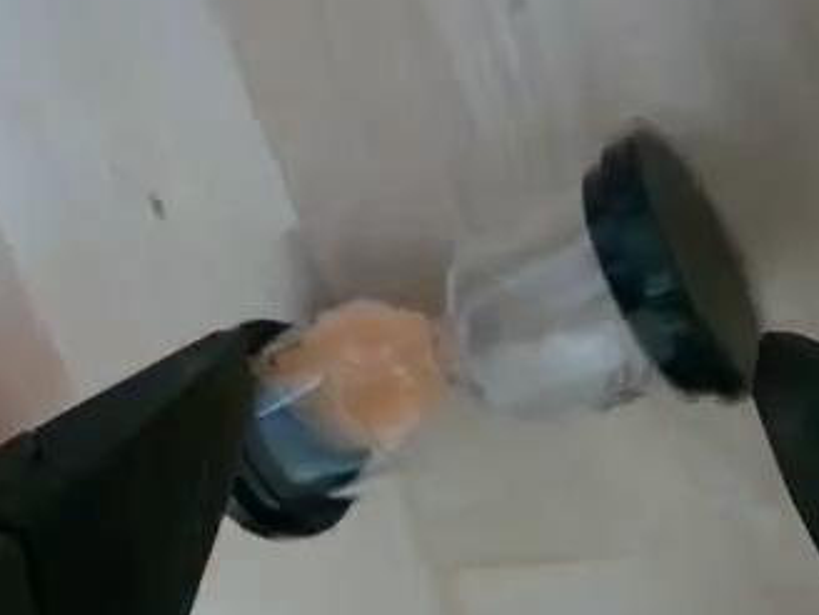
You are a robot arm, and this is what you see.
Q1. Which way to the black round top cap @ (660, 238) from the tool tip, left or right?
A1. right

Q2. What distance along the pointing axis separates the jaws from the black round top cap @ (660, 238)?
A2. 0.3 inches

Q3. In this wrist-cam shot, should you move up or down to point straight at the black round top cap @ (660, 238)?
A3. up

